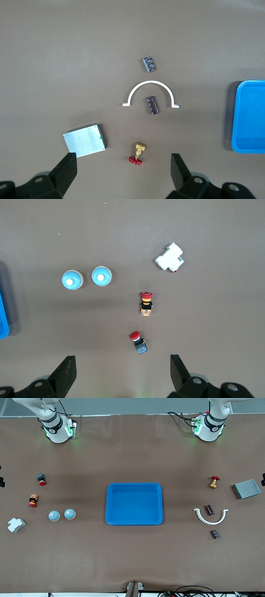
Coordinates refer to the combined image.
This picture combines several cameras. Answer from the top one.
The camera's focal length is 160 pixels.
Question: How far is the white arc bracket near (151,82) to the blue tray near (239,120)?
a) 0.36m b) 0.17m
Answer: a) 0.36m

Question: distance from camera to the white arc bracket near (151,82)?
a) 0.38m b) 0.55m c) 0.25m
Answer: b) 0.55m

Question: Along the viewing direction, how far away is the silver box near (85,140)?
a) 0.57m b) 0.31m
Answer: a) 0.57m

Question: Let me know the depth of the spot at (166,9).
a) 0.54m b) 1.08m
Answer: a) 0.54m

Question: Give the depth of the blue tray near (239,120) relative to the camera.
a) 1.02m b) 0.34m c) 0.59m
Answer: c) 0.59m

Question: Estimate how far from the lens the red handle near (135,161) is.
a) 0.59m b) 0.35m c) 1.62m d) 0.98m
Answer: a) 0.59m

Question: Compute the norm of the vector from the silver box near (85,140) to the red handle near (135,161).
a) 0.10m b) 0.78m c) 0.20m d) 0.39m
Answer: c) 0.20m

